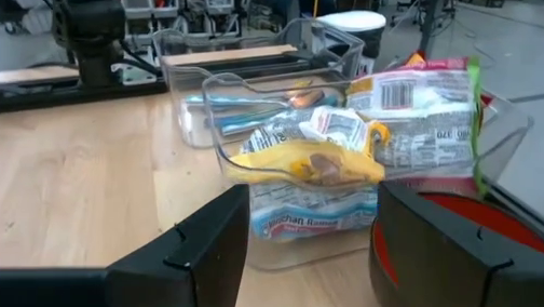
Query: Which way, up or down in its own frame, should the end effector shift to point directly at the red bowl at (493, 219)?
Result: down
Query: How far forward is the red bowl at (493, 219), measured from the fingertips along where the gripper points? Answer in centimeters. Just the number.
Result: 10.9
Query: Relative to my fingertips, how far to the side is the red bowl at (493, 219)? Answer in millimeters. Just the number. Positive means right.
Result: +138
